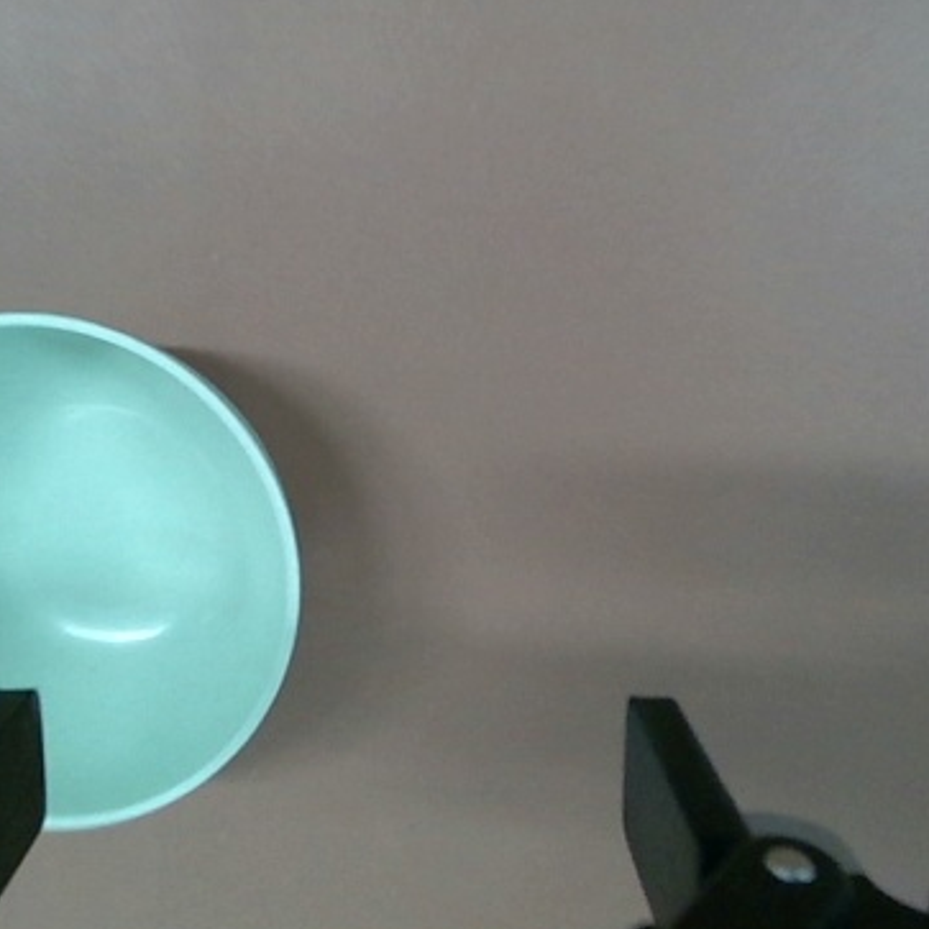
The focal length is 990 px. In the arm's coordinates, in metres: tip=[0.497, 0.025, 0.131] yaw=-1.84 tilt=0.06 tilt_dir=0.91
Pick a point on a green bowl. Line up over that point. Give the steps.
Green bowl: at (24, 505)
Where the gripper would land: (391, 516)
Error right in the picture ≈ -0.111 m
Error up in the picture ≈ 0.004 m
Picture right, in the arm's axes = (cos(yaw), sin(yaw)) = (cos(-1.84), sin(-1.84)) = (-0.266, -0.964)
Picture up, in the arm's axes = (-sin(yaw), cos(yaw)) = (0.964, -0.266)
Move = error right · picture right + error up · picture up = -0.111 · (-0.266, -0.964) + 0.004 · (0.964, -0.266) = (0.033, 0.106) m
Goal = tip + move = (0.497, 0.025) + (0.033, 0.106) = (0.530, 0.131) m
Length of the move = √(0.033² + 0.106²) = 0.111 m
Already lined up (within 0.02 m)? 0.111 ≥ 0.02, so no
